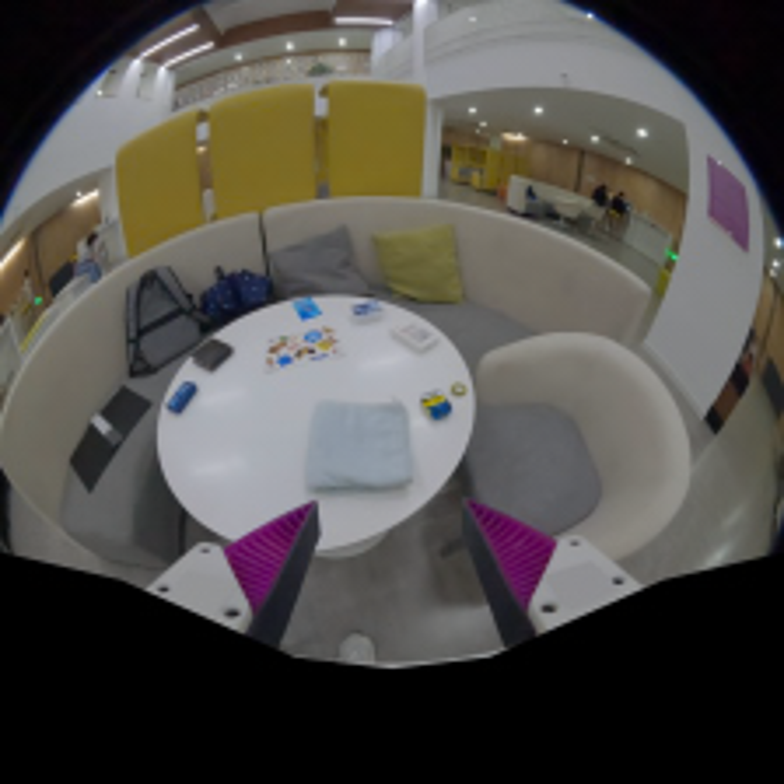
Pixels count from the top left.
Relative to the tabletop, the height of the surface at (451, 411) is 0 centimeters.
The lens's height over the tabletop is 52 centimeters.
